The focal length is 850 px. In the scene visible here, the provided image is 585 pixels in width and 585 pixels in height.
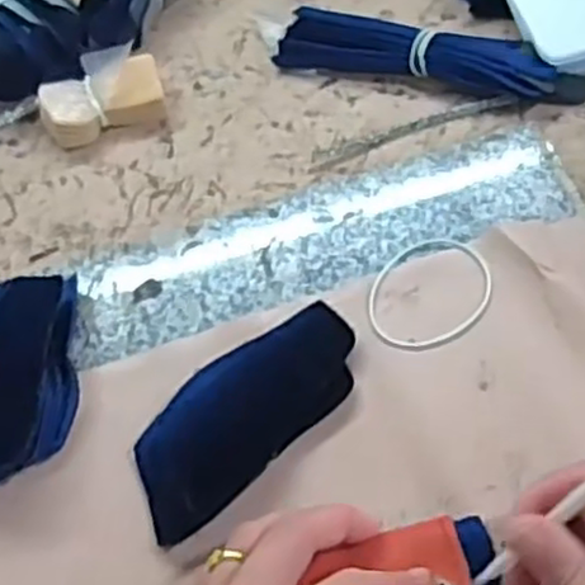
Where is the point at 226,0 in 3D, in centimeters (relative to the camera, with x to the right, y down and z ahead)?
(-5.5, -23.9, 68.7)

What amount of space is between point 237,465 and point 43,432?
10.0 cm

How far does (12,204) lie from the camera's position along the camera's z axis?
0.598 meters

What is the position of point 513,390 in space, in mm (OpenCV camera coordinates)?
(108, 48, 415)

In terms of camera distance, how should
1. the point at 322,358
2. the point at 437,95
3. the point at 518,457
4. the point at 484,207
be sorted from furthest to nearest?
the point at 437,95
the point at 484,207
the point at 322,358
the point at 518,457

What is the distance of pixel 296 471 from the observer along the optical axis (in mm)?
411

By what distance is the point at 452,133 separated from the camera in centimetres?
55.3

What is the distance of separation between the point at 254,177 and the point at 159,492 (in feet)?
0.733

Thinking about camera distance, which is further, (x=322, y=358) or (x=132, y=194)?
(x=132, y=194)

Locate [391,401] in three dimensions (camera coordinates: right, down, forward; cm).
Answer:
(4.9, 5.3, 42.6)

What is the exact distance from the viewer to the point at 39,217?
1.925ft

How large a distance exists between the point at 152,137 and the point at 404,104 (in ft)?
0.586

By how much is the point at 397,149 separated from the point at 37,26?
0.922 feet

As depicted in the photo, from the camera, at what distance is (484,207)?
48.7 cm

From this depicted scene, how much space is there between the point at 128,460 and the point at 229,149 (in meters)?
0.234

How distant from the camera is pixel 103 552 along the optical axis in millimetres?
417

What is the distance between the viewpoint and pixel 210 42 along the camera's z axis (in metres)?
0.659

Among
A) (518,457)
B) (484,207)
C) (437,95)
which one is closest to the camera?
(518,457)

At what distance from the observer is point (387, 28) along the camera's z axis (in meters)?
0.585

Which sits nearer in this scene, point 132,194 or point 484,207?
point 484,207

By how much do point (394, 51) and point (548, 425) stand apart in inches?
11.90

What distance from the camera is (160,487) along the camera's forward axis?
425mm
